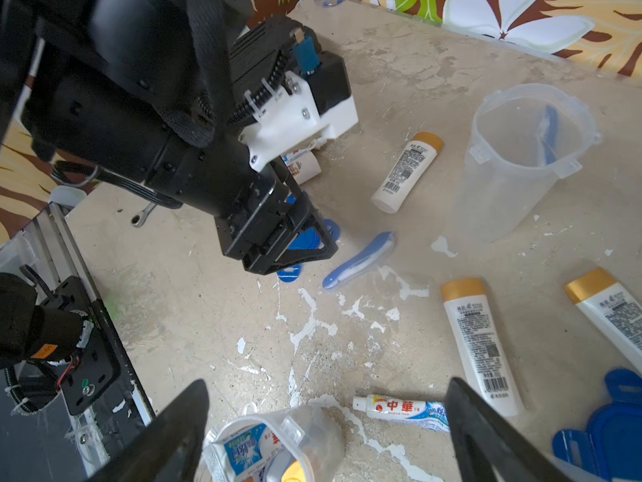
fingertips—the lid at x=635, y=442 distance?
30.6 cm
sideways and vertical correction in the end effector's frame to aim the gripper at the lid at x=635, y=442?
right by 25.6 cm; down by 15.2 cm
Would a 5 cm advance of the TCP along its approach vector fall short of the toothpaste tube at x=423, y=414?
yep
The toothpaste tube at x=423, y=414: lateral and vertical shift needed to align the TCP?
right by 9.3 cm; down by 16.4 cm
